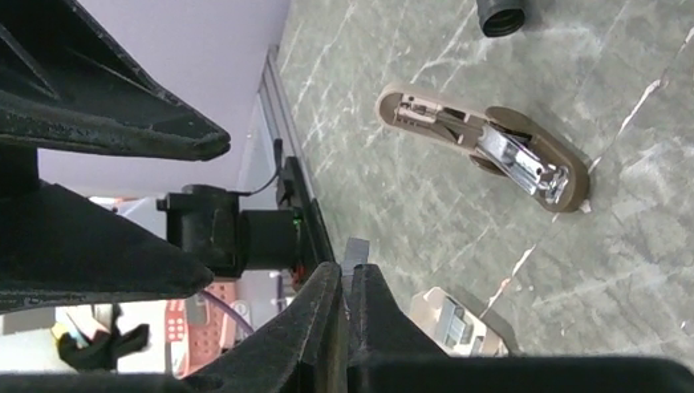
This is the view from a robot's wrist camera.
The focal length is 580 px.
From the look of it, the spot at (685, 17) is 0.211 metres from the camera.
From the look of it, the spot at (467, 215) is 0.342 metres from the camera.
From the look of it, the spot at (630, 187) is 0.232 metres from the camera.
From the look of it, the spot at (317, 292) is 0.117 metres from the camera.
From the look of it, the spot at (398, 238) is 0.423 metres from the camera.
From the look of it, the spot at (619, 274) is 0.236 metres from the camera.
A straight line from the spot at (685, 17) to the spot at (398, 238) would be 0.250 metres long.
The depth of the spot at (142, 292) is 0.154 metres.
